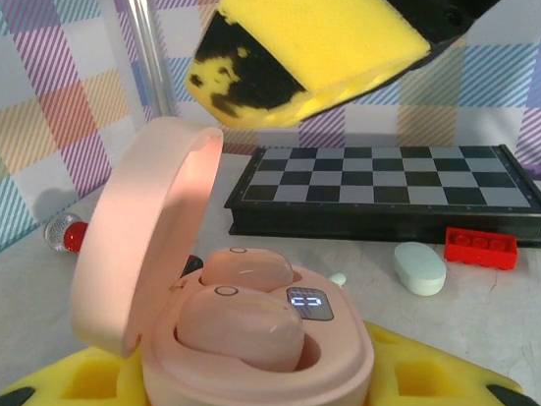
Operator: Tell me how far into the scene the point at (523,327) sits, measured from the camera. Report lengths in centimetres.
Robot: approximately 33.4 cm
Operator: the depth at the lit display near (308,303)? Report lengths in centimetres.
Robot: approximately 7.6 cm
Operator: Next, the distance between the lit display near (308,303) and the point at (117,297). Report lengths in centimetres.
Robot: approximately 3.7 cm
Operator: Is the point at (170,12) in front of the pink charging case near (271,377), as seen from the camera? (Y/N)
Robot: N
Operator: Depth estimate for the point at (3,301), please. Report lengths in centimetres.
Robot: approximately 42.4 cm
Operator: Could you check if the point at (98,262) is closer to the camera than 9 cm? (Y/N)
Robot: Y
